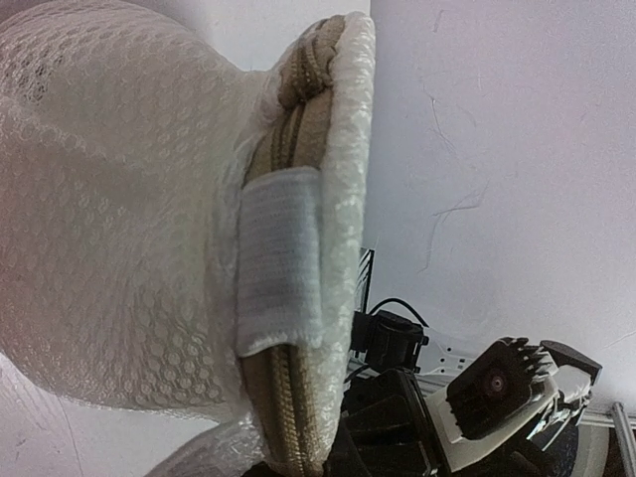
From where the picture was taken, the spot at 65,92 is about 11.2 cm away.
By my estimate, the spot at 437,343 is 44.7 cm from the camera.
distance from the spot at 569,200 to the spot at 504,243 is roughly 15.1 cm
The camera depth at the spot at 457,409 is 14.7 cm.
The camera sees the spot at 569,200 at a depth of 47.9 cm.
The 3D distance between the spot at 400,223 and the spot at 457,409 comes to 49.1 cm.
Looking at the spot at 504,243 and the spot at 125,458, the one further back is the spot at 504,243.
